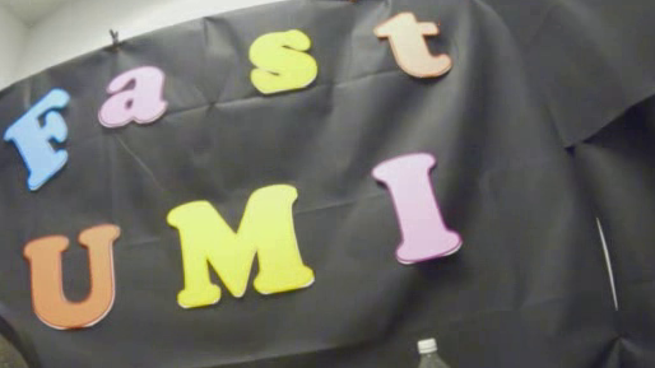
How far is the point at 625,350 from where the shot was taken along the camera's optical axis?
0.754m

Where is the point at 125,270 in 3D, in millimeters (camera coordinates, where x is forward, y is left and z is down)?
(949, 528, 235)

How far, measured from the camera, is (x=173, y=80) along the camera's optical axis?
1134 mm

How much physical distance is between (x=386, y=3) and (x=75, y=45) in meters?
1.496

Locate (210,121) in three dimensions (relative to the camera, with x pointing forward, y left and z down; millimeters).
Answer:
(1091, 316, -206)

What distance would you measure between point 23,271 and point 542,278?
4.578 ft

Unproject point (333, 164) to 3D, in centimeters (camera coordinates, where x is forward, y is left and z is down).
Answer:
(105.4, -1.5, -5.7)

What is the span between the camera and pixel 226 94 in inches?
43.97

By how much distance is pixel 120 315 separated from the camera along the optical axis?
2.935 feet

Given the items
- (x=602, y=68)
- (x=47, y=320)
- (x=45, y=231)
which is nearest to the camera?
(x=602, y=68)

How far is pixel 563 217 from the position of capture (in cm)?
90.7

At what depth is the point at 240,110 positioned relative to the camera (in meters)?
1.103

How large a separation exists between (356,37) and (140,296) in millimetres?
1045

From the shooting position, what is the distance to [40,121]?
107.9 cm

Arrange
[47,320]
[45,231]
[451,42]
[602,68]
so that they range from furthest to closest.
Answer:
[451,42] > [45,231] > [47,320] > [602,68]

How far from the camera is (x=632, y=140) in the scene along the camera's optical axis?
29.00 inches

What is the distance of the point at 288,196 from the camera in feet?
3.381

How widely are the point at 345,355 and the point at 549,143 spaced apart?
2.697 ft

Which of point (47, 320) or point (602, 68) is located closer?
point (602, 68)

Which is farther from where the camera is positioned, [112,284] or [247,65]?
[247,65]

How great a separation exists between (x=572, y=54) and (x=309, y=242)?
88.9cm

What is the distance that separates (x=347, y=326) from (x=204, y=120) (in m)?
0.727

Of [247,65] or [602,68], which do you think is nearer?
[602,68]
